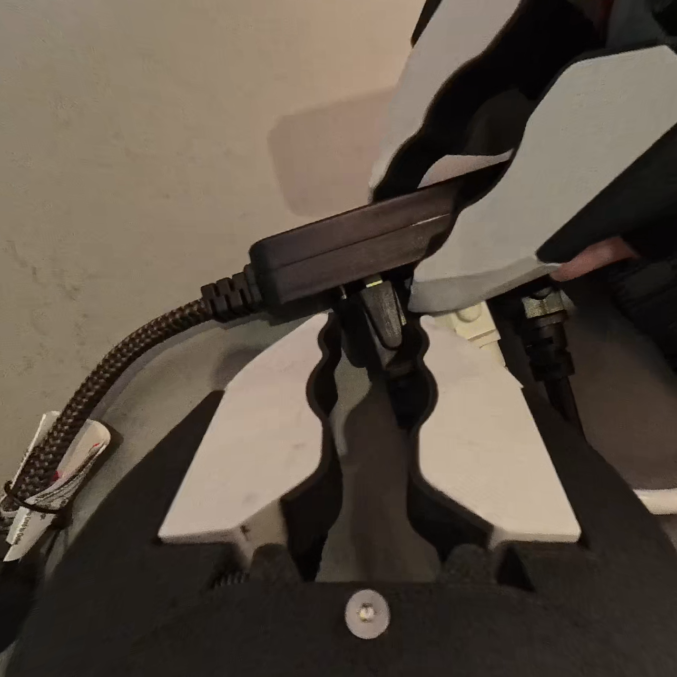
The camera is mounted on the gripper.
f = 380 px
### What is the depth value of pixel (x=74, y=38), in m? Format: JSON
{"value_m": 0.194}

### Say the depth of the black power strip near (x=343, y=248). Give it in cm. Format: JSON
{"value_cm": 13.1}

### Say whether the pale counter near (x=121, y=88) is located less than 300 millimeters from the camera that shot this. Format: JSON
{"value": true}

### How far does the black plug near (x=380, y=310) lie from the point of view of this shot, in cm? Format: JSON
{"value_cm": 13.2}

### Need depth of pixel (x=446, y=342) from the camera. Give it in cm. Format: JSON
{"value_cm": 10.8}

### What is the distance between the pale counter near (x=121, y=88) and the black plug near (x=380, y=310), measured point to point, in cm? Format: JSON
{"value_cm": 16.2}

